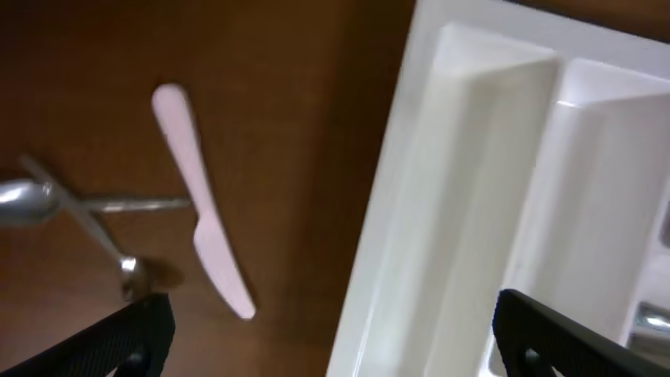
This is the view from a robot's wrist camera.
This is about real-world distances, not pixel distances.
line length pixel (125, 49) to pixel (146, 146): 3 inches.
pixel (525, 297) distance from lens: 3 inches.
pixel of the pale plastic knife: (204, 246)
